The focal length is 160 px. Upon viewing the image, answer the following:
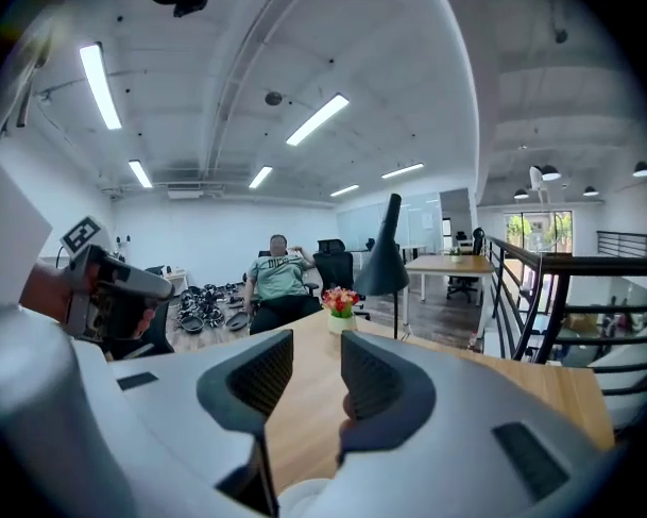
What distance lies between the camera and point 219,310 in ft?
8.524

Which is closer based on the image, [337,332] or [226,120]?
[337,332]

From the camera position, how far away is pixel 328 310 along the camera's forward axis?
903 millimetres

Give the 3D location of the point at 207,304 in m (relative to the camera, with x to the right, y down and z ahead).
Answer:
(-2.427, 0.983, 2.860)

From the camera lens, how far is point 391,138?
3.352 metres

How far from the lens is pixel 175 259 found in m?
3.604

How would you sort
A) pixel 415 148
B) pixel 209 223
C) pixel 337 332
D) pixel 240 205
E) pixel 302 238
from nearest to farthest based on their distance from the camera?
pixel 337 332
pixel 415 148
pixel 209 223
pixel 240 205
pixel 302 238

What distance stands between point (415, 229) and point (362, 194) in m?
2.302

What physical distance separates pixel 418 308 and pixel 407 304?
0.606 m

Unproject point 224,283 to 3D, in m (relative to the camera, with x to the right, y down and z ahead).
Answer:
(-3.044, 0.775, 4.438)

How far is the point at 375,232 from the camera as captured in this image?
538.7 centimetres

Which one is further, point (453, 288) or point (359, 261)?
point (359, 261)

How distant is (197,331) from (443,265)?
352.6cm

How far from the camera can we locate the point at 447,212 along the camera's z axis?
3854mm

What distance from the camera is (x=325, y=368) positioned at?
18.12 inches

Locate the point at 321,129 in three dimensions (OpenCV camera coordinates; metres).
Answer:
(-0.026, -2.854, 2.936)

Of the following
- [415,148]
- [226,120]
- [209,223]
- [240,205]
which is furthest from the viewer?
[240,205]

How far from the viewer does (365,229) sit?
5.626m

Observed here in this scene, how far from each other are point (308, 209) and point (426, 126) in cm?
470.1

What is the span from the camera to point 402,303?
2482 mm

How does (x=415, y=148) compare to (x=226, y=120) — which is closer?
(x=226, y=120)

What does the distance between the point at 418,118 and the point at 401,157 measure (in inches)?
63.67

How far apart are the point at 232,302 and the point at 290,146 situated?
3.929 metres
